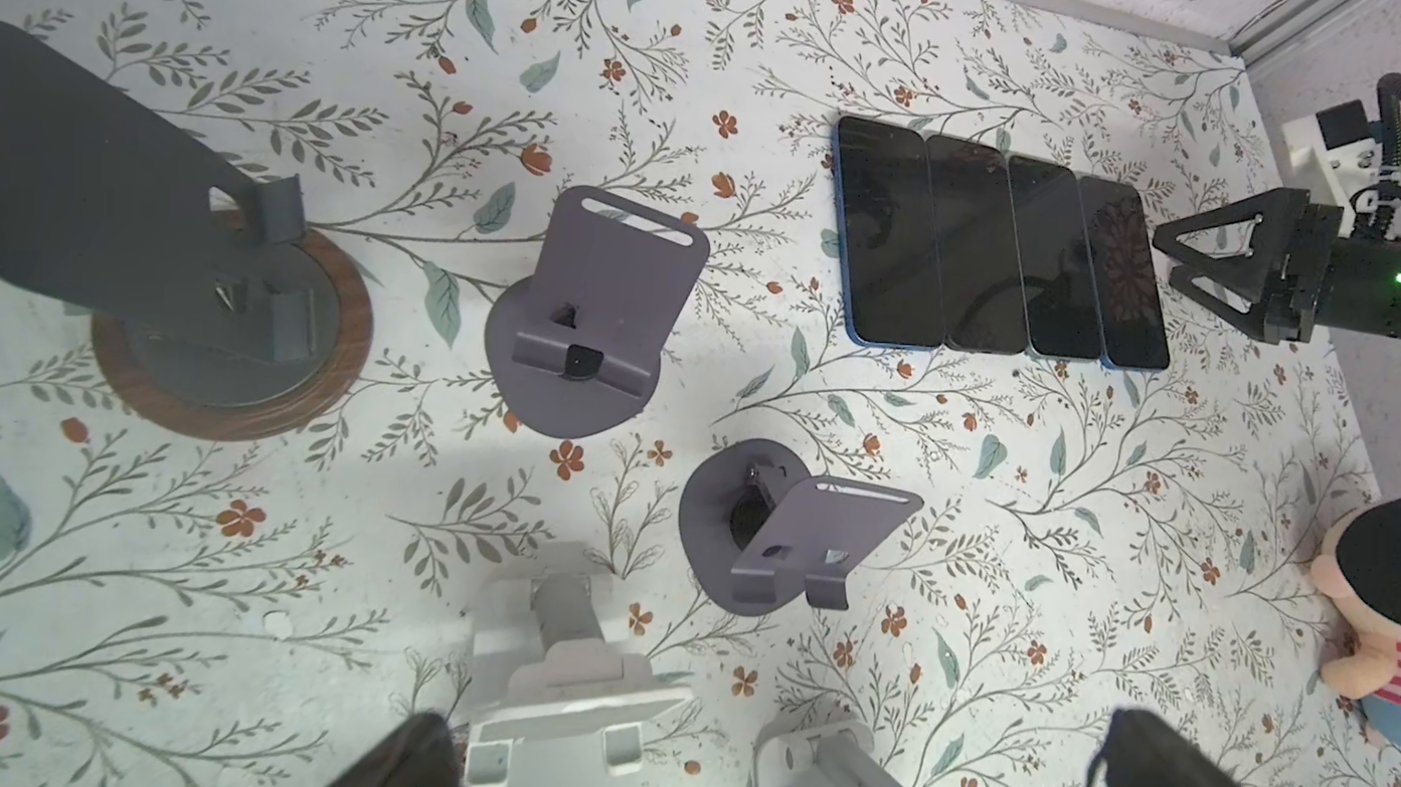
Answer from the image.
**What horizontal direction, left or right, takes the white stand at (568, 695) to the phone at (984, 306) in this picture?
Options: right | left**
right

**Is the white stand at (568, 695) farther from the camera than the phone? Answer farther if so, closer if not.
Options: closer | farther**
closer

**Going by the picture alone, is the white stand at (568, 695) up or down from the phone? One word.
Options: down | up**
down

